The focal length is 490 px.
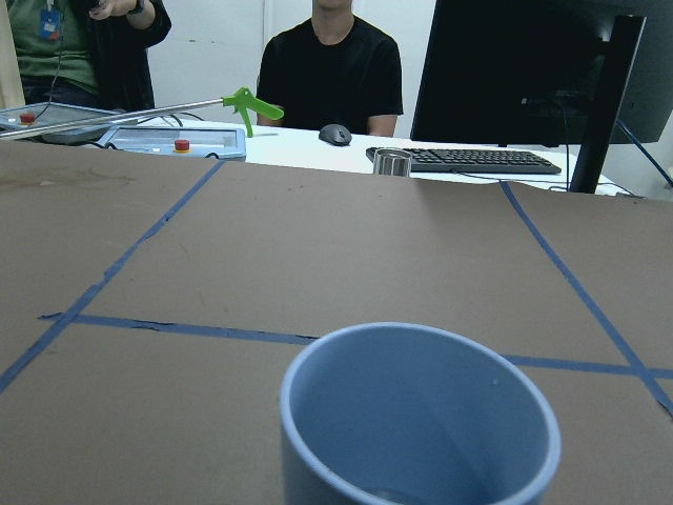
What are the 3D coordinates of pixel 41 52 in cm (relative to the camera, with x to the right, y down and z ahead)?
(-91.0, -61.0, 148.6)

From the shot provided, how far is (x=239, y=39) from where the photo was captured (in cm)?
241.9

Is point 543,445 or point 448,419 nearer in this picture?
point 543,445

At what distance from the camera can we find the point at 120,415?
0.263 meters

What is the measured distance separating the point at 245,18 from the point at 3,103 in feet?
4.552

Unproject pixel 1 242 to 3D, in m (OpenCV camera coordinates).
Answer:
(-0.296, -0.007, 0.426)

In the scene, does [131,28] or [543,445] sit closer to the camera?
[543,445]

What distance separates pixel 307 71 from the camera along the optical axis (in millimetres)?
1501

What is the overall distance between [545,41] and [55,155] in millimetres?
719

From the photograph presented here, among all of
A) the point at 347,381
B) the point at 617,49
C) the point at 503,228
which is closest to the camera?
the point at 347,381

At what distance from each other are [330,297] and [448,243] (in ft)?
0.563

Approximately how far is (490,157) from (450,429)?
1092 mm

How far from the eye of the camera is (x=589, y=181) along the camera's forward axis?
0.762 m

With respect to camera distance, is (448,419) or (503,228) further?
(503,228)

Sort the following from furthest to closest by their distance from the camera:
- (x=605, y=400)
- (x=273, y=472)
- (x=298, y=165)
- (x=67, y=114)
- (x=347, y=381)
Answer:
1. (x=67, y=114)
2. (x=298, y=165)
3. (x=605, y=400)
4. (x=273, y=472)
5. (x=347, y=381)

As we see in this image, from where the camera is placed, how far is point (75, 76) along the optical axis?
152.5 centimetres

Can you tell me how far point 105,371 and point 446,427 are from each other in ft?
0.694

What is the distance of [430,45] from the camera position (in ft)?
2.248

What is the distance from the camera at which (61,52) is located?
1501 mm

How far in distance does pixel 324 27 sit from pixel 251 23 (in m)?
1.067

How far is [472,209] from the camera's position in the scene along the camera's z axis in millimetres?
596

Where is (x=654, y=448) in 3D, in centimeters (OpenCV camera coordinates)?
(17.8, 11.1, 27.2)

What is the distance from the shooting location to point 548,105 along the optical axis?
782 millimetres
